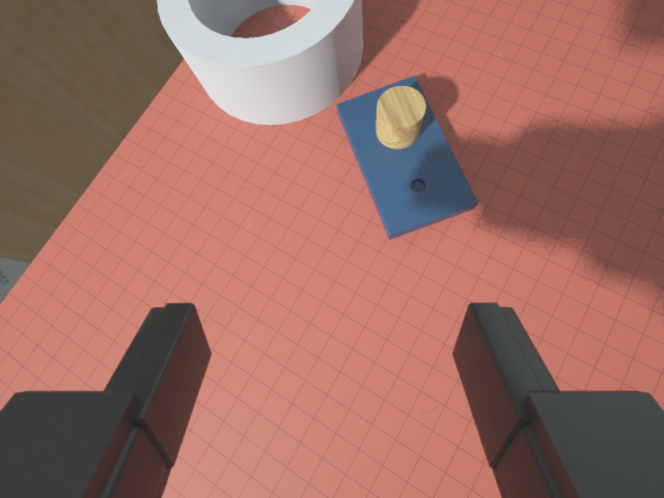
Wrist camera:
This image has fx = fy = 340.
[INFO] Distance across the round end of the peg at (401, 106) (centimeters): 2.4
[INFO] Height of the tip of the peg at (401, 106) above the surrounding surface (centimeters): 2.0
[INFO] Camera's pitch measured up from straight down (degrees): 15
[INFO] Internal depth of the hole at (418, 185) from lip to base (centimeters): 0.4
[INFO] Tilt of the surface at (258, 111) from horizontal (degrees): 90
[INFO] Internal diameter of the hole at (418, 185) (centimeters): 0.8
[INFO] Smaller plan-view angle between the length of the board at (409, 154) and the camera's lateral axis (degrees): 71
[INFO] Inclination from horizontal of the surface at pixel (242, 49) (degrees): 0
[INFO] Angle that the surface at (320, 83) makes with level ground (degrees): 90
